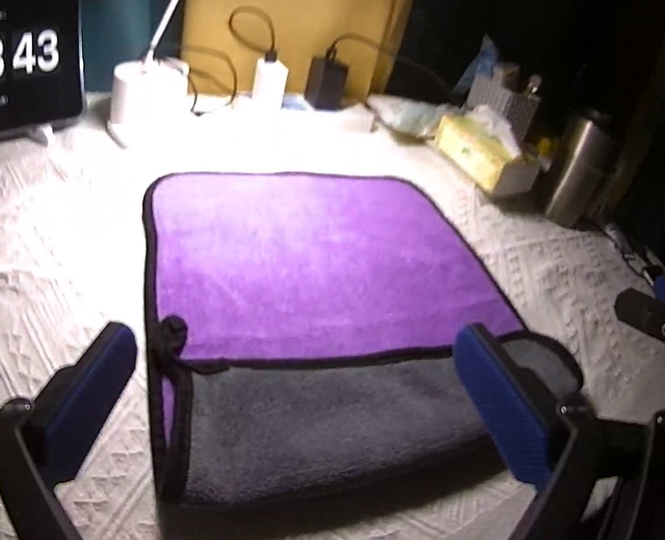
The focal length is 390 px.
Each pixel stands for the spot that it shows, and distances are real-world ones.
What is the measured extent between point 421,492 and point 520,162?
14.98 inches

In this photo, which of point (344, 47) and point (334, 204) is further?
point (344, 47)

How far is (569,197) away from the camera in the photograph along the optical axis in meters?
0.448

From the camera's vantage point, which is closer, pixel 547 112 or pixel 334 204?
pixel 334 204

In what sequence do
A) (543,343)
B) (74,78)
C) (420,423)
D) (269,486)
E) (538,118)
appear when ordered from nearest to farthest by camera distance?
1. (269,486)
2. (420,423)
3. (543,343)
4. (74,78)
5. (538,118)

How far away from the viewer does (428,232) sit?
37.6 cm

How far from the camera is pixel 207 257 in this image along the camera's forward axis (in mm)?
276

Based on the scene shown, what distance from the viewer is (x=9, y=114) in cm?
27.9

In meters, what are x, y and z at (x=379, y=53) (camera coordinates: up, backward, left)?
(0.314, -0.498, -0.077)

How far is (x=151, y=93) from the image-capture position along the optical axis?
1.151ft

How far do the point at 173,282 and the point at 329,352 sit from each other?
11.6 cm

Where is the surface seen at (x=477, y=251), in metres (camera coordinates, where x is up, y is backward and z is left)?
(0.016, -0.384, -0.152)

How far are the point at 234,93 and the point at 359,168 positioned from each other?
0.193 meters

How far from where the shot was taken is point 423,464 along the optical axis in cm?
19.8

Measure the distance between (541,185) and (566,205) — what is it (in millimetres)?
55

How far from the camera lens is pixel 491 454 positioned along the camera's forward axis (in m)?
0.223

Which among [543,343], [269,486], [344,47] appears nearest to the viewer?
[269,486]

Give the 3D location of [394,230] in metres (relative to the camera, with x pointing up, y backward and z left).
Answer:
(0.037, -0.365, -0.060)

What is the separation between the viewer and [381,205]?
0.390m

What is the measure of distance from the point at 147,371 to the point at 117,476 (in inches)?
2.68

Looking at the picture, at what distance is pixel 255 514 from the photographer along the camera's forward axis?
0.545 ft

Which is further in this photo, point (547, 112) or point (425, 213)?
point (547, 112)

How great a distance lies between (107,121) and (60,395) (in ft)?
1.332
